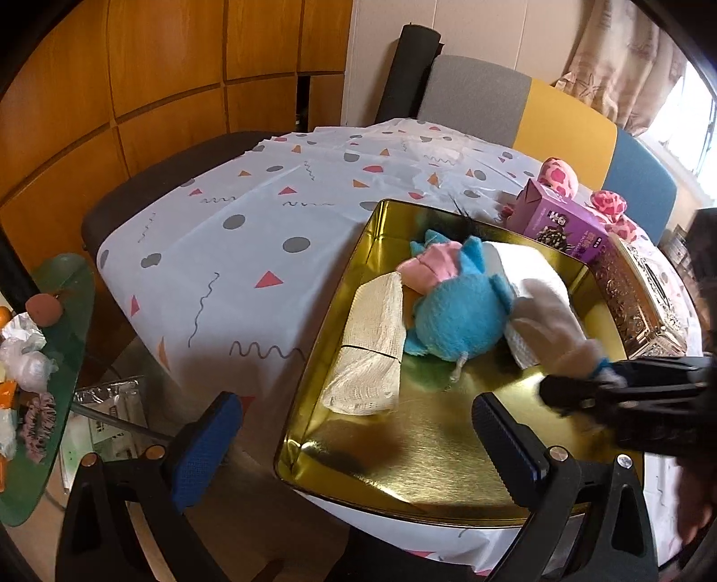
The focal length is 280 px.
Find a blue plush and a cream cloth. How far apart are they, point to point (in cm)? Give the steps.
Blue plush: at (461, 318), depth ≈ 18.0 cm
Cream cloth: at (364, 376), depth ≈ 17.2 cm
Offset across the image ≈ 7.7 cm
Depth offset = 18.0 − 17.2 = 0.8 cm
Distance = √(offset across the image² + depth offset²) = √(7.7² + 0.8²) = 7.7 cm
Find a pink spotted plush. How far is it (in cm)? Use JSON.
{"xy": [556, 174], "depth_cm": 29.9}
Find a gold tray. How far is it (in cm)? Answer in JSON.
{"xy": [416, 461], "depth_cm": 16.6}
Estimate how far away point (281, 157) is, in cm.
46.9
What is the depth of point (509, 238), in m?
0.268
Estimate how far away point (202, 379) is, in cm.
19.5
